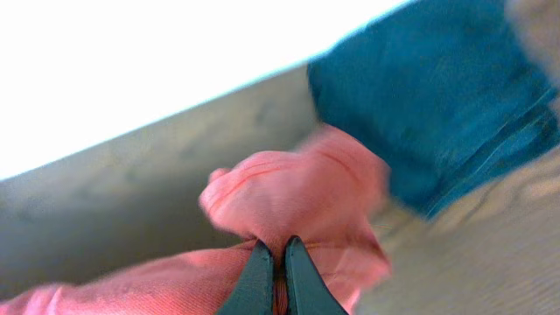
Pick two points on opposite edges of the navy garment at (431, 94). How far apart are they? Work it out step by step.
True size: about 24.6 cm
Endpoints: (387, 16), (483, 183)
Size in the image = sqrt((483 - 387)^2 + (183 - 16)^2) = 193 px
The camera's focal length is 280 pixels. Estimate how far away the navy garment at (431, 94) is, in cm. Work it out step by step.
Distance = focal length * true size / size in the image = 280 * 24.6 / 193 = 35.7 cm
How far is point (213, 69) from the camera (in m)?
0.476
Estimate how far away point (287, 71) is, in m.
0.514
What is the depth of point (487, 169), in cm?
30.2
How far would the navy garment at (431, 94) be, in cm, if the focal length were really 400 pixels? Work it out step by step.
Distance = focal length * true size / size in the image = 400 * 24.6 / 193 = 51.0 cm
